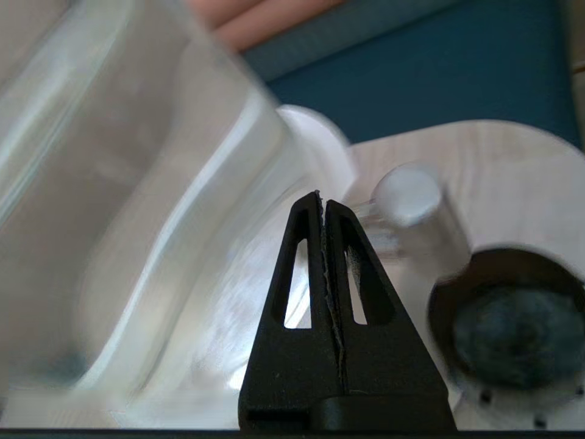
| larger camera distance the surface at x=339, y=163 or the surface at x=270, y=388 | The surface at x=339, y=163 |
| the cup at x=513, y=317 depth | 20.6 cm |
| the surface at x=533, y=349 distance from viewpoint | 19.3 cm |
